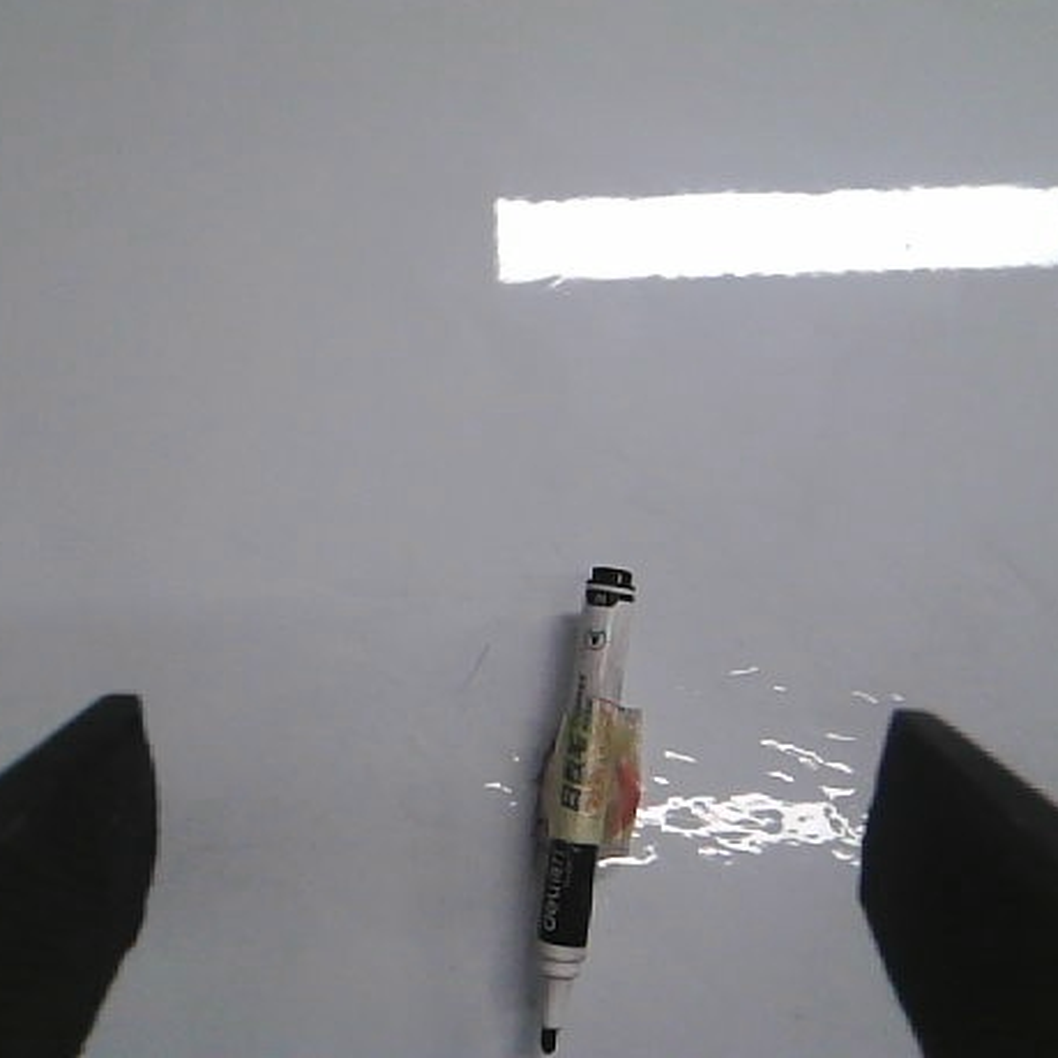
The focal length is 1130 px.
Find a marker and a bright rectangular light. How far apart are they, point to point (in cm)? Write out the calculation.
Marker: pixel (602, 641), depth ~ 34.2 cm
Bright rectangular light: pixel (946, 227), depth ~ 40.9 cm
Gap in the image plane ~ 18.8 cm
Depth gap = 40.9 - 34.2 = 6.7 cm
Straight-line distance = sqrt(gap in the image plane**2 + depth gap**2) = sqrt(18.8**2 + 6.7**2) = 20.0 cm
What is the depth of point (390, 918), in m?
0.35
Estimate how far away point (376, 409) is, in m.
0.38
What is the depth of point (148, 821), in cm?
10.2
